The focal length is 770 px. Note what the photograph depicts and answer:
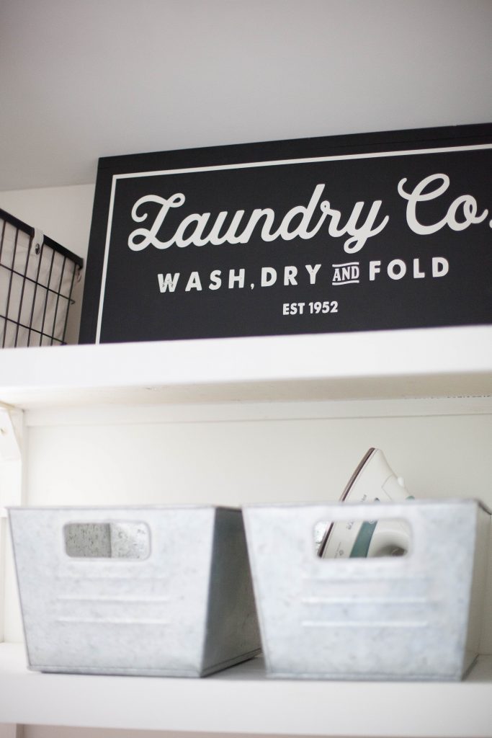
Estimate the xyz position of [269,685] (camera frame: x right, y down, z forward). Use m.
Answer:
(0.02, 0.32, 0.78)

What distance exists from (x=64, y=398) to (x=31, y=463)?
24 cm

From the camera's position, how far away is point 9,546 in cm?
125

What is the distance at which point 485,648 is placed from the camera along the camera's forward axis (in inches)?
42.6

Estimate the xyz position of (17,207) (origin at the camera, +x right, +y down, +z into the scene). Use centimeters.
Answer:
(-42, -30, 141)

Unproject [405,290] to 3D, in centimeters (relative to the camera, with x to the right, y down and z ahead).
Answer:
(23, -11, 110)

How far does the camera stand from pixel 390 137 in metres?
1.18

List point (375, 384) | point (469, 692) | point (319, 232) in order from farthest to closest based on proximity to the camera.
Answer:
point (319, 232) → point (375, 384) → point (469, 692)

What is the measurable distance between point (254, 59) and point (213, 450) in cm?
58

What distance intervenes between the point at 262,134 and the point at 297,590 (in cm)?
76

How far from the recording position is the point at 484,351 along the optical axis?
81 cm

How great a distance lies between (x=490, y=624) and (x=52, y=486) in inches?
27.8

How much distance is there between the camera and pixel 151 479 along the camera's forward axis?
1.22 m

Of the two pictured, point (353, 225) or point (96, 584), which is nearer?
point (96, 584)

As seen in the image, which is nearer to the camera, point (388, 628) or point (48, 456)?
point (388, 628)

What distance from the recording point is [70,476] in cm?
126

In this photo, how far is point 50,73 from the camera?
1123mm

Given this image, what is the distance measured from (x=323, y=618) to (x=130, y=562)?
0.21 m

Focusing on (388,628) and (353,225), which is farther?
(353,225)

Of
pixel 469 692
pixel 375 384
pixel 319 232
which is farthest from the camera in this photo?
pixel 319 232

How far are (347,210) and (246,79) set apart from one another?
241mm

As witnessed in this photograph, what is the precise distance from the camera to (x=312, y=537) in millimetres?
785

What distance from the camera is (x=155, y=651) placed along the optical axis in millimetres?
820
